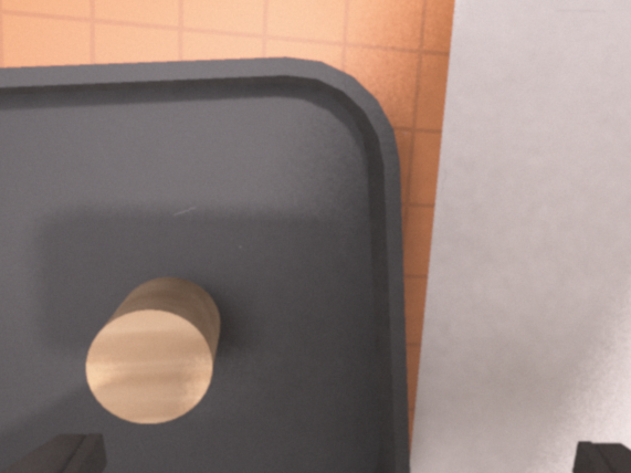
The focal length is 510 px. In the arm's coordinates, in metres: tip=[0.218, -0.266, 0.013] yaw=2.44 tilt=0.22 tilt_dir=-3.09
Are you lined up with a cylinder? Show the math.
Cylinder: pixel (156, 351)
Going straight down, the gripper lands at: (296, 287)
Offset right in the picture ≈ -0.040 m
Offset up in the picture ≈ -0.006 m
Picture right, in the arm's axes = (cos(yaw), sin(yaw)) = (cos(2.44), sin(2.44)) = (-0.764, 0.645)
Picture up, in the arm's axes = (-sin(yaw), cos(yaw)) = (-0.645, -0.764)
Move = offset right · picture right + offset up · picture up = -0.040 · (-0.764, 0.645) + (-0.006) · (-0.645, -0.764) = (0.034, -0.021) m
New position = tip + move = (0.218, -0.266) + (0.034, -0.021) = (0.252, -0.287) m
Distance to move = √(0.034² + (-0.021)²) = 0.040 m
Lined up (within 0.02 m)? 0.040 ≥ 0.02, so no
